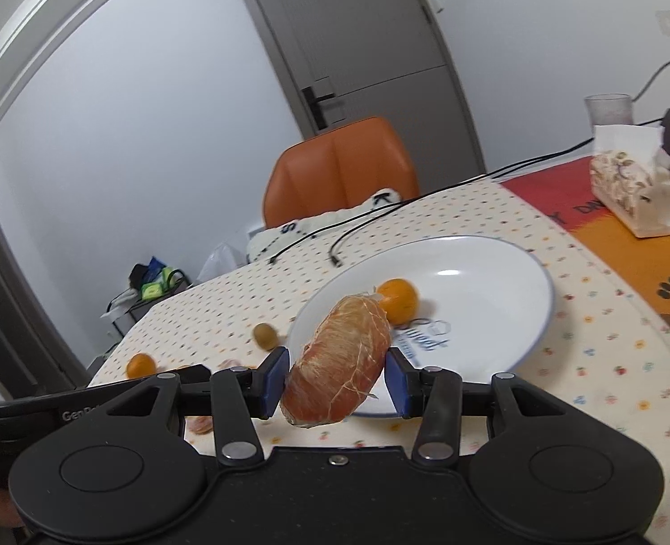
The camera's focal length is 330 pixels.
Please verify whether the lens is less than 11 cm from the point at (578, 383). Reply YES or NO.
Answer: NO
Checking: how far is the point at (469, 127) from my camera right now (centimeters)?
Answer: approx. 157.5 cm
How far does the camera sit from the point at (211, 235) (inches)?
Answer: approx. 73.4 in
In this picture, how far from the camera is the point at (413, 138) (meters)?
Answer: approx. 1.624 m
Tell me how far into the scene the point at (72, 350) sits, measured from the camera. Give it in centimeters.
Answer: approx. 210.8 cm
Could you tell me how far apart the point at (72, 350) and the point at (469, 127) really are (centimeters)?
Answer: approx. 329.1 cm
